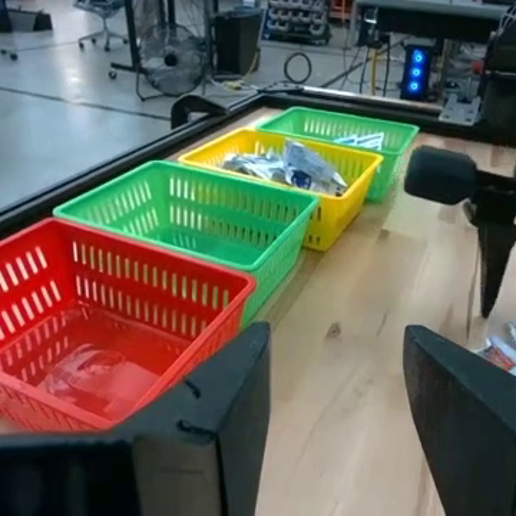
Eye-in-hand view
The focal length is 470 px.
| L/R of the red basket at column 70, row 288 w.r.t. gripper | left |
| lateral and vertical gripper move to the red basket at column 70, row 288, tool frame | 17.3 cm left, 7.4 cm down |
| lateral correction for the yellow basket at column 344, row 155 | right |
